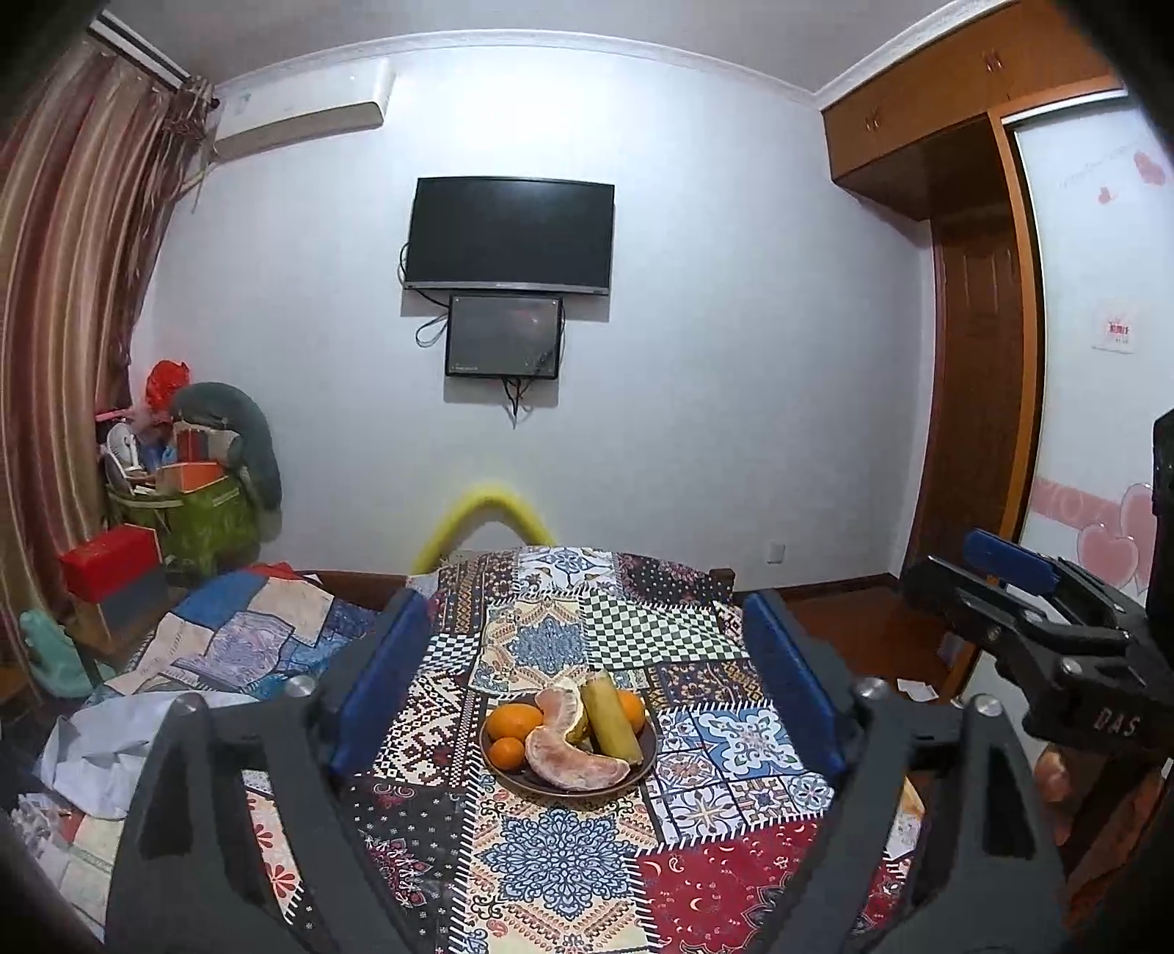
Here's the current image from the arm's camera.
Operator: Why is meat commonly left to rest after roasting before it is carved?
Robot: Resting allows the juices to redistribute, so that the meat stays moist when it is cut.
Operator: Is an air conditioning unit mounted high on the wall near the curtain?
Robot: Yes, it is.
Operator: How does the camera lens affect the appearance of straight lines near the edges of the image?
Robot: They appear curved, with wide-angle distortion.
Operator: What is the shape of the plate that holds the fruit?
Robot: Round.
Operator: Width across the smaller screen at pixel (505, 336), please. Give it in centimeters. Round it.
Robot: 40 centimeters
